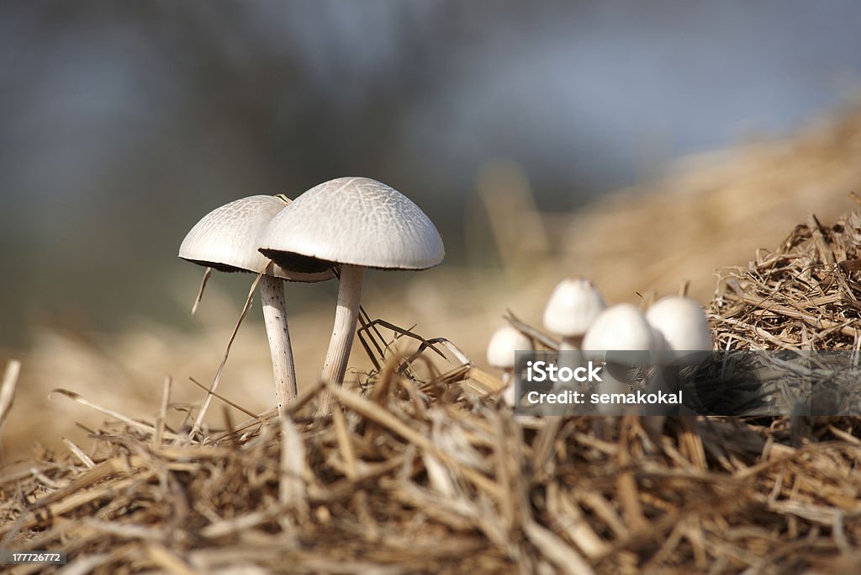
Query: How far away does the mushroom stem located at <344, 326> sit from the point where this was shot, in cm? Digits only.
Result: 35.2
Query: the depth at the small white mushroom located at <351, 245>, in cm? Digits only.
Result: 31.0
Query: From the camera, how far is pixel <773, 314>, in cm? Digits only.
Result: 38.0
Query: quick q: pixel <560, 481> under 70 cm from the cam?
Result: Yes
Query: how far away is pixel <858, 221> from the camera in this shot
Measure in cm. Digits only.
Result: 38.1
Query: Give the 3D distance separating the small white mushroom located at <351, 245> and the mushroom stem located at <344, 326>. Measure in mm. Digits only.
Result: 50
